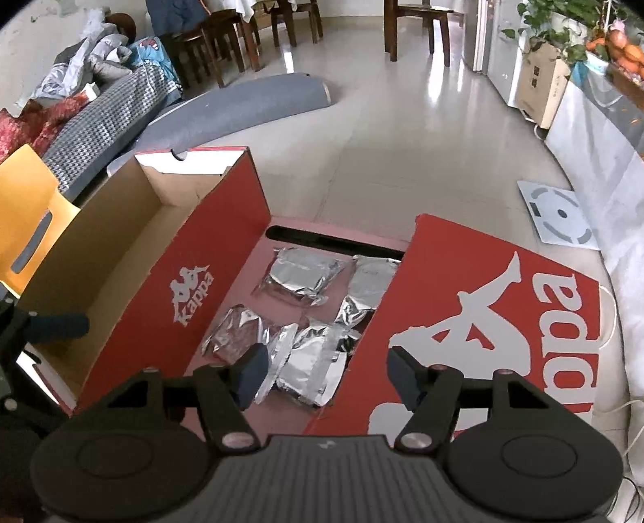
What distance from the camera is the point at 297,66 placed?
66.94 inches

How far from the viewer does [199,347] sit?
30.1 centimetres

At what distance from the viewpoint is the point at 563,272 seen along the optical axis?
255 mm

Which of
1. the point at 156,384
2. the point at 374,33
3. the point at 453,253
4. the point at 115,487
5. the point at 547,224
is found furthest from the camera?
the point at 374,33

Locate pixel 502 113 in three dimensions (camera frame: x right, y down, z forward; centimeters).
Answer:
(83.5, -70.9, 111.3)

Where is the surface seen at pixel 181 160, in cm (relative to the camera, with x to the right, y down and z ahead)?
(-19.4, -14.2, 37.1)

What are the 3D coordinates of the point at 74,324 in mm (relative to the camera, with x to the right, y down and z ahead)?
(-172, 40, 154)

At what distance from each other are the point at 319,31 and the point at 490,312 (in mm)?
3021

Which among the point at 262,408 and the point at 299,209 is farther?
the point at 299,209

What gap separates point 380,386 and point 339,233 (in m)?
0.215

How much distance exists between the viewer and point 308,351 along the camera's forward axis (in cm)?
25.6

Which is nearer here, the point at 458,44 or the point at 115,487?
the point at 115,487

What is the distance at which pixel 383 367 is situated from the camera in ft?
0.758

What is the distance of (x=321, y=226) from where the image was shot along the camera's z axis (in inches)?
15.83

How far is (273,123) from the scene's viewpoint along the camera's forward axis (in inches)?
45.73

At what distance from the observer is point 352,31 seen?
7.982 feet

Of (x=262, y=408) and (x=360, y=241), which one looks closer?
(x=262, y=408)

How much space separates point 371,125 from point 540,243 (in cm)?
73.9

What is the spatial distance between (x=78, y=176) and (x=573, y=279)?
61.86 inches

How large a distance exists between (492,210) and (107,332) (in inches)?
35.59

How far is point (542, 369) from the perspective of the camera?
20.2 cm

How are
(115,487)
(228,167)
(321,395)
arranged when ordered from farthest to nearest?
(228,167)
(321,395)
(115,487)

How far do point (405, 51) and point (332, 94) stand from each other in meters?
1.106
